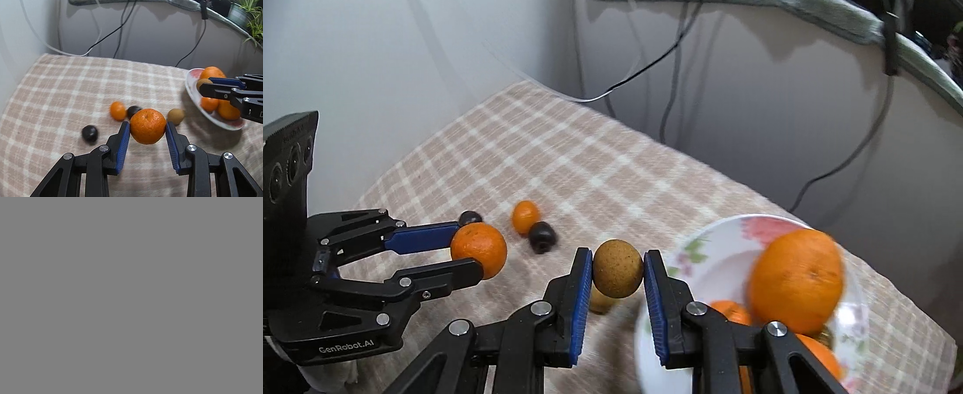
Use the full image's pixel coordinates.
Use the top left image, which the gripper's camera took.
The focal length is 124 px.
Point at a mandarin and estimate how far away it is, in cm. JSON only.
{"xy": [147, 128], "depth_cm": 11.1}
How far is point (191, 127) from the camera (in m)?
0.20
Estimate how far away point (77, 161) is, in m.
0.06
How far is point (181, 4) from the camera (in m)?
0.31
